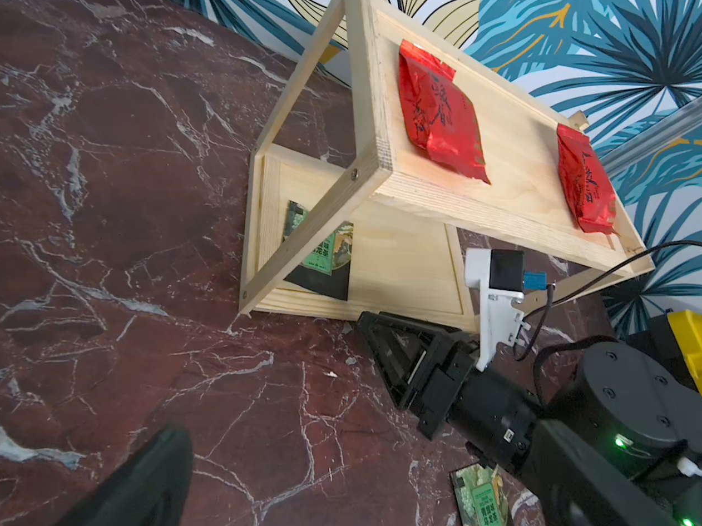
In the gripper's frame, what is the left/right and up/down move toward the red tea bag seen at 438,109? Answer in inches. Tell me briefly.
Go 1.9 in to the right and 1.7 in up.
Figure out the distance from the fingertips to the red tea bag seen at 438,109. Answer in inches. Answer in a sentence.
From the end effector fingertips to the red tea bag seen at 438,109 it is 7.5 in.
